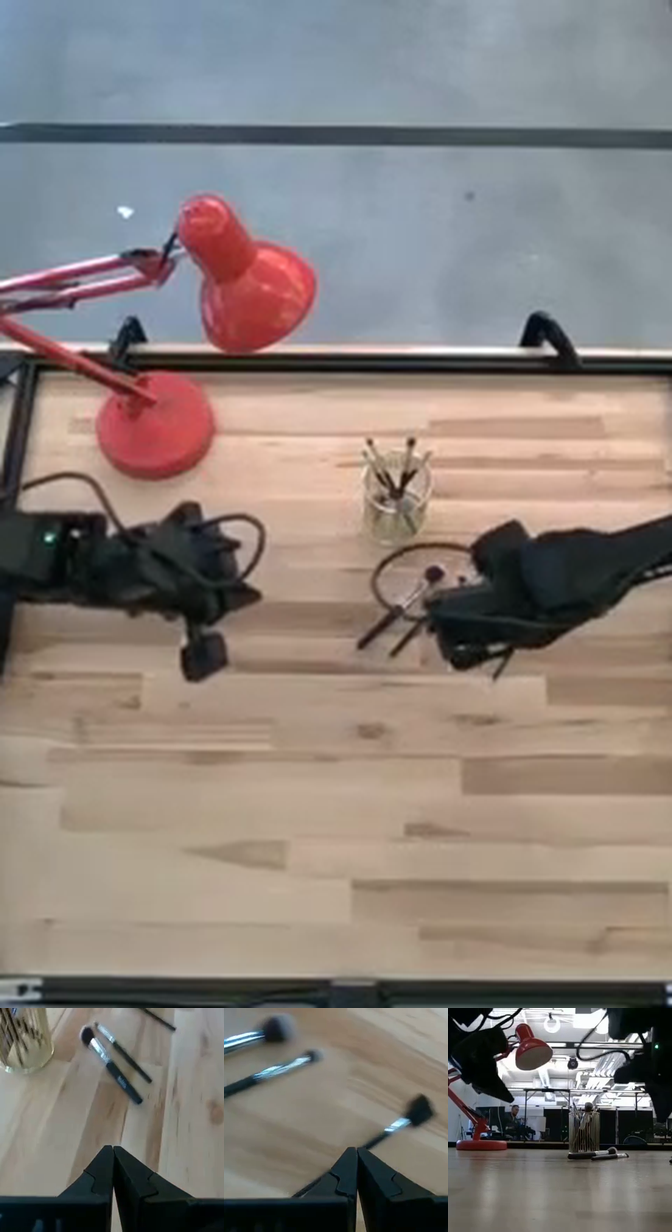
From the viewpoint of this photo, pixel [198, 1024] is 34.2cm away.
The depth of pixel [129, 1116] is 24.2cm.
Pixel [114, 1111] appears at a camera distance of 24.3cm.
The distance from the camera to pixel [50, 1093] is 24.6cm.
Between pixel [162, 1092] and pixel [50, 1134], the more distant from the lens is pixel [162, 1092].
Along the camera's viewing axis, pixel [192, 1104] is 26.1cm out.
